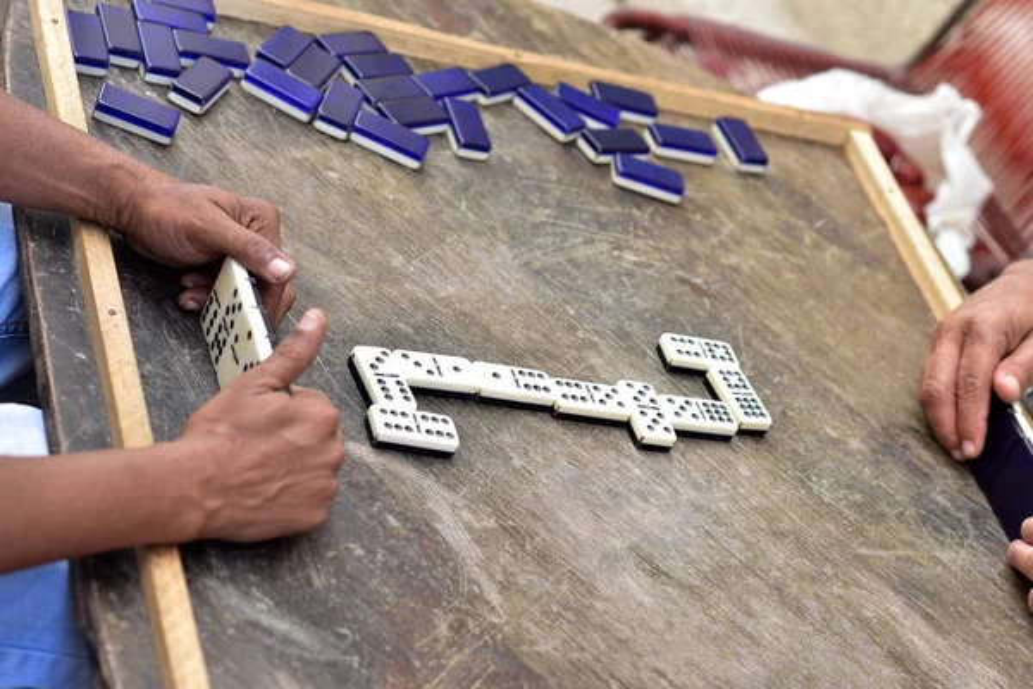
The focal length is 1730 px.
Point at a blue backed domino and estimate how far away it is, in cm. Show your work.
Pixel: (136, 114)
Endpoints: (97, 99), (174, 130)
Span in pixels = √((174 − 97)² + (130 − 99)²) = 83 px
Physical span ≈ 5.0 cm
Depth = focal length × physical span / span in pixels = 1730 × 5.0 / 83 = 104.2 cm
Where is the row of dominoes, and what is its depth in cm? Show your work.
Pixel: (553, 395)
Endpoints: (364, 395), (763, 405)
Span in pixels = √((763 − 364)² + (405 − 395)²) = 399 px
Physical span ≈ 23.3 cm
Depth = focal length × physical span / span in pixels = 1730 × 23.3 / 399 = 101.0 cm
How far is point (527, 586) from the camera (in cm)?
91.9
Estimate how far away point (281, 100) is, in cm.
112.1
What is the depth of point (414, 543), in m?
0.910
